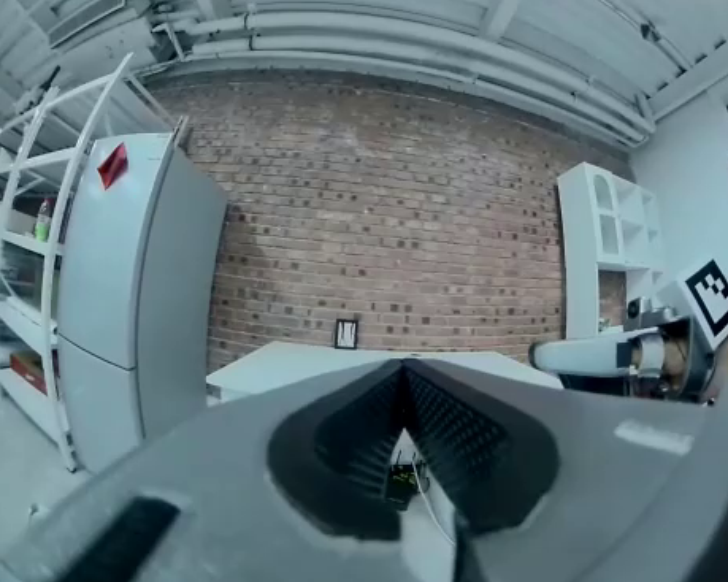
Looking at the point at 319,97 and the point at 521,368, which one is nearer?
the point at 521,368

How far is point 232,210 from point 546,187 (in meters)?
2.071

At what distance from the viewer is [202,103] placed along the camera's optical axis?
1224 mm

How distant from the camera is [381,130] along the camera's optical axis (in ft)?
4.126

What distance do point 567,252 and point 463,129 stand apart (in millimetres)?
1089

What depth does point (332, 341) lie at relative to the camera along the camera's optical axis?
1293mm

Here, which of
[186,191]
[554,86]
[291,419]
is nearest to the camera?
[291,419]

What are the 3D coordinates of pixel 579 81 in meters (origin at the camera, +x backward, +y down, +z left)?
(-0.813, -1.353, -1.429)

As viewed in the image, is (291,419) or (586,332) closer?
(291,419)

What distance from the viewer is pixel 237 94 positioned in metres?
1.228

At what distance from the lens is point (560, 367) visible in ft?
0.470

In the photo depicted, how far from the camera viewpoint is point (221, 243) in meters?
1.268

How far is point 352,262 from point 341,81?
124.7cm

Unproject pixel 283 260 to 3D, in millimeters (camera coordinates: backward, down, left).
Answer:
(-1279, -155, 441)

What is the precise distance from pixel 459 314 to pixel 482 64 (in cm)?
161.3

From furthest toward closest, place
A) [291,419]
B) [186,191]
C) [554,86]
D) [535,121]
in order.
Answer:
[535,121], [554,86], [186,191], [291,419]

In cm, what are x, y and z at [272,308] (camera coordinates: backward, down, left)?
(-128.4, 10.2, 49.4)

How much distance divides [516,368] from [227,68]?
2.651 meters

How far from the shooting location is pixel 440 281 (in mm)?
1295

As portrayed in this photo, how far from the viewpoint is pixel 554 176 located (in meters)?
1.280

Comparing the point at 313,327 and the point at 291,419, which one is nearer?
the point at 291,419

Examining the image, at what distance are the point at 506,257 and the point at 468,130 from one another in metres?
0.898

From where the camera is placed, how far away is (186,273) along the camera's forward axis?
980 millimetres
